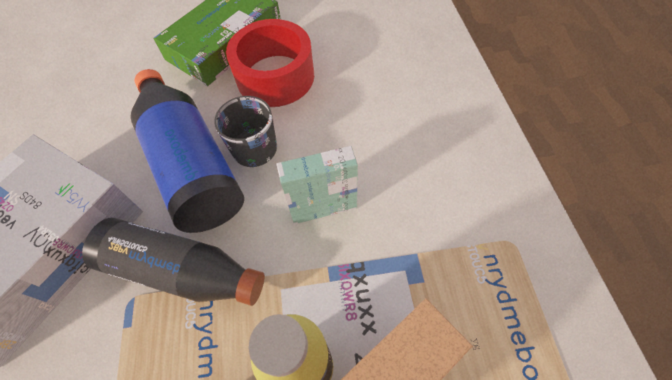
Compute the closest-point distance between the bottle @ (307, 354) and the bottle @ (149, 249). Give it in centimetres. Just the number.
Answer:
4.1
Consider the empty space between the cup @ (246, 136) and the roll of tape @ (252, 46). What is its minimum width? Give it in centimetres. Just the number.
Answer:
3.2
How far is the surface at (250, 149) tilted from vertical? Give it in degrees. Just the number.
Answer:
3
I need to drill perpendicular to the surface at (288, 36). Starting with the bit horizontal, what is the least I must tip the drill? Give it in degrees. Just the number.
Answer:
0
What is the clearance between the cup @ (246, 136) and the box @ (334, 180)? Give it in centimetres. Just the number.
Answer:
5.9
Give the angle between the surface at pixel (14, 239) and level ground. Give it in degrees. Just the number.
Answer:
0
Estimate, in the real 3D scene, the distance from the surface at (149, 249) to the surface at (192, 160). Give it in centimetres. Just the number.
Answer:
8.7
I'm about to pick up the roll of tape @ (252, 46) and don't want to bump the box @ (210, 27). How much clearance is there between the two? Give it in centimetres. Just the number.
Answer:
1.0
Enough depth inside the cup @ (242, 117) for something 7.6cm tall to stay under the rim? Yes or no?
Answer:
No
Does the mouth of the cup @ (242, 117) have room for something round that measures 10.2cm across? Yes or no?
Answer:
No
